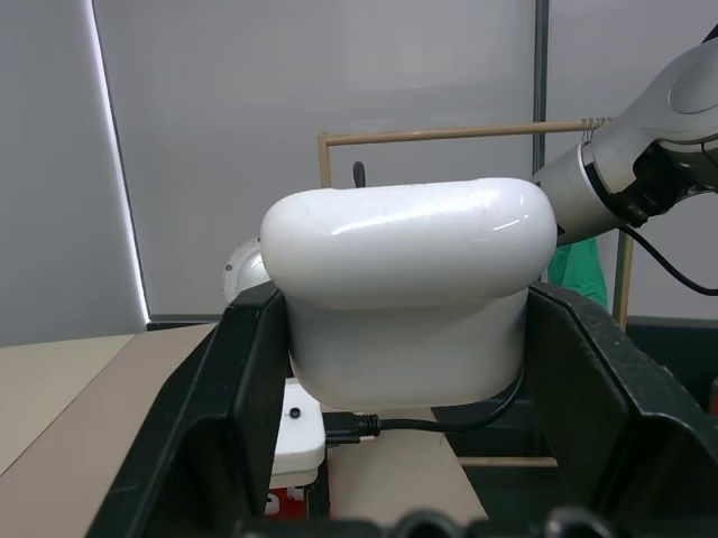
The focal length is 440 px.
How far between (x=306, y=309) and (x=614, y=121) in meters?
0.301

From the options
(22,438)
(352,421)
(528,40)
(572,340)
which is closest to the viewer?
(572,340)

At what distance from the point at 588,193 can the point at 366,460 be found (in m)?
0.263

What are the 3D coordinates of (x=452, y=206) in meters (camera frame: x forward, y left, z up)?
(0.076, -0.016, 0.011)

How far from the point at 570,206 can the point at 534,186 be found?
0.266 m

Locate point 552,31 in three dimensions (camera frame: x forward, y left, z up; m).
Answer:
(0.966, -0.429, 0.532)

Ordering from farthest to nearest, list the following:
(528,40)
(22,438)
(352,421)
(528,40)
(22,438)
(352,421)

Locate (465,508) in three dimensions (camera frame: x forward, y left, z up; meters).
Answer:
(0.301, -0.073, -0.163)

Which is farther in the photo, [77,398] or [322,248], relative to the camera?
[77,398]

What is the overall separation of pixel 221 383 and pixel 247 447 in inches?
0.40

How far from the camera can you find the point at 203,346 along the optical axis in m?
0.072

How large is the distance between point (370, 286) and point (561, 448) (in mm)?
42

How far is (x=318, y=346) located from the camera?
90mm

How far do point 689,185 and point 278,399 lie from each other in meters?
0.300

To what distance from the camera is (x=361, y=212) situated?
7.7cm

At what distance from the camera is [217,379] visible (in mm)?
65

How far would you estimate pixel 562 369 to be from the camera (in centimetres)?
7.5

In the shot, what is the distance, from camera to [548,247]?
0.249 feet

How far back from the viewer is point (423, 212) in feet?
0.250

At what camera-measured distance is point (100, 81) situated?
1.032 metres

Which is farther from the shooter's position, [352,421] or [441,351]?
[352,421]

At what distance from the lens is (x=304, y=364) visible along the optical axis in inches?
3.69

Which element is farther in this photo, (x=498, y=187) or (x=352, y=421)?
(x=352, y=421)
